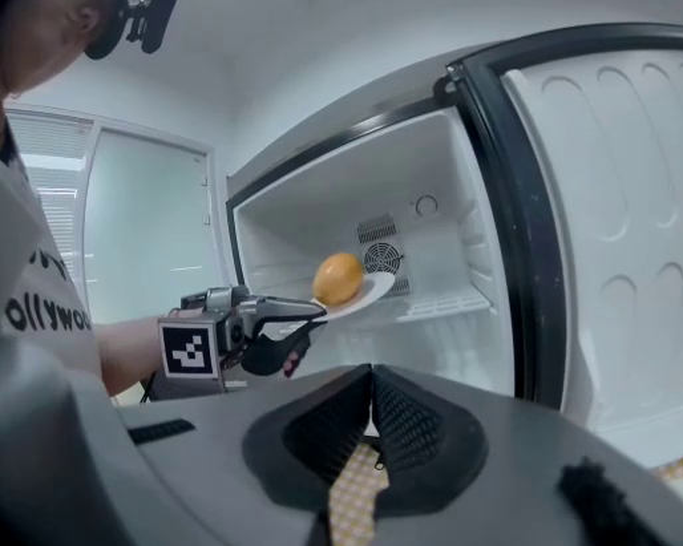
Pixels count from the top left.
what is distance of the held plate near x=370, y=294 to the camera
Use mm.
Answer:
Approx. 264 mm.
Tell me which of pixel x=479, y=92 and pixel x=384, y=98 is more distant from the lens.
Answer:
Pixel x=384, y=98.
Is pixel x=483, y=401 further back in the scene than pixel x=318, y=117? Answer yes or no.
Answer:
No.
i need the depth for pixel x=392, y=354
Use mm.
Answer:
Approx. 444 mm.
From where this photo was taken, how far away is pixel x=355, y=360 in mm?
Answer:
Approx. 493 mm.
300 mm: is pixel x=285, y=262 farther than that from the camera? Answer yes or no.
Answer:
Yes.
